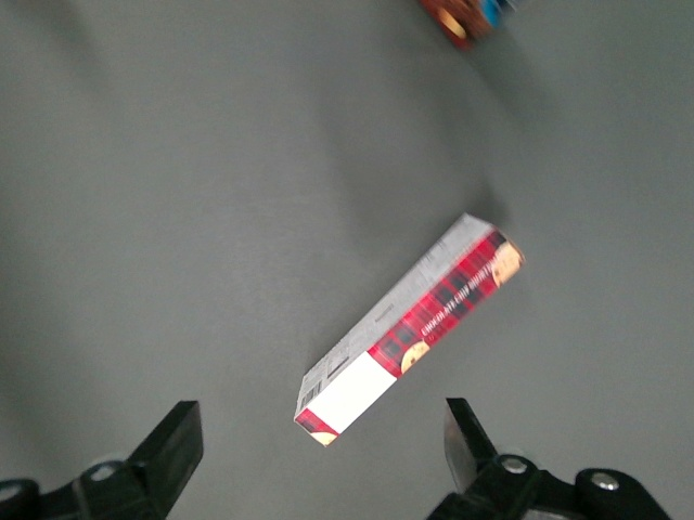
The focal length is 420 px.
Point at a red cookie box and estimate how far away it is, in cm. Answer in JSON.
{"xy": [411, 327], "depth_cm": 33.5}
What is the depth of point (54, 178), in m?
0.39
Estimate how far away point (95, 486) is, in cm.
9.9
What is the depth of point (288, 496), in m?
0.49
